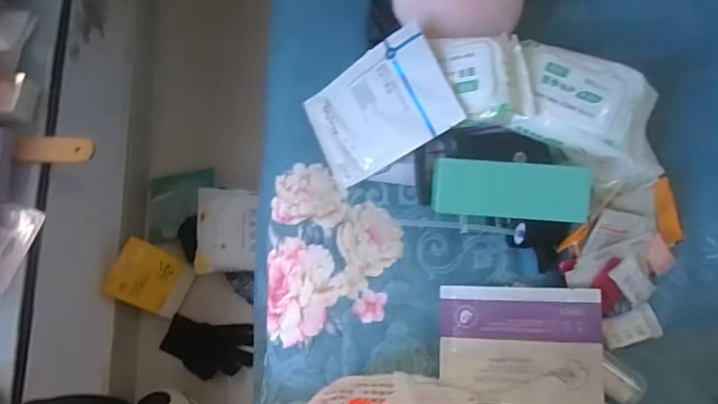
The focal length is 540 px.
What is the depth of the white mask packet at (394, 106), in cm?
55.7
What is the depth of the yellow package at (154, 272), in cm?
93.6
